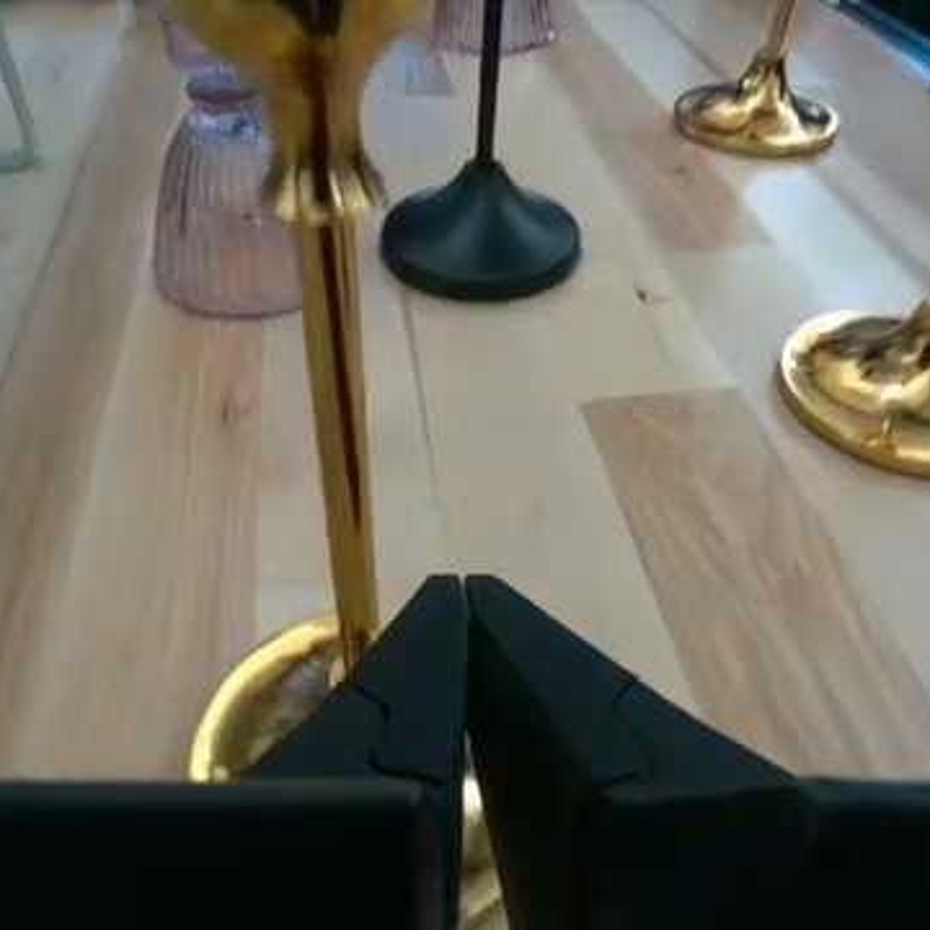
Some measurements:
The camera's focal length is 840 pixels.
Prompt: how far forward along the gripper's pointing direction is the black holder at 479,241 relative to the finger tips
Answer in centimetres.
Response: About 19.3 centimetres along the axis.

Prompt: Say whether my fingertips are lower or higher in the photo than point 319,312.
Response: In the photo, the fingertips appear lower than point 319,312.

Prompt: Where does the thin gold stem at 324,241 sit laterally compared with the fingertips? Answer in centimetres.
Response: 1.7 centimetres left or so.

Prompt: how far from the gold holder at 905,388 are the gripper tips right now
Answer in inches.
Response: approx 6.8 inches

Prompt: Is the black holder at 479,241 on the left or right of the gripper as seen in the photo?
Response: For the black holder at 479,241, it's right.

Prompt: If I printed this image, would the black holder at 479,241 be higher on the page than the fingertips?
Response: Yes.

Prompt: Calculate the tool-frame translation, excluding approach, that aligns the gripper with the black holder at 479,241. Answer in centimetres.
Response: Move the gripper 1.9 centimetres right and 3.3 centimetres up.

